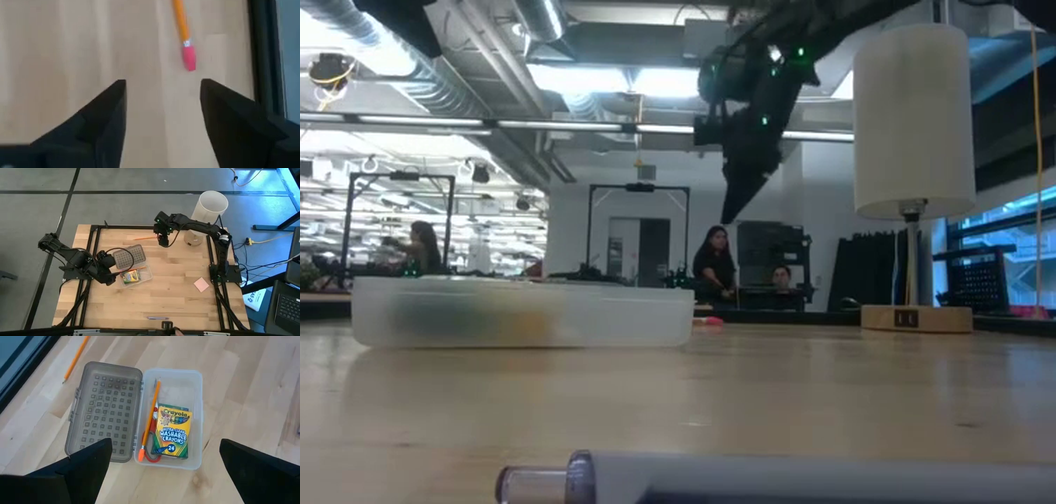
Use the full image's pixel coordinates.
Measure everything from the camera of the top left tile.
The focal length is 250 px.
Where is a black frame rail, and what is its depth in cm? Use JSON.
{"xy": [255, 15], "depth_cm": 25.5}
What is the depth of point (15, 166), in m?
0.03
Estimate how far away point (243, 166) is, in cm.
7.2
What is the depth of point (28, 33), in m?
0.23
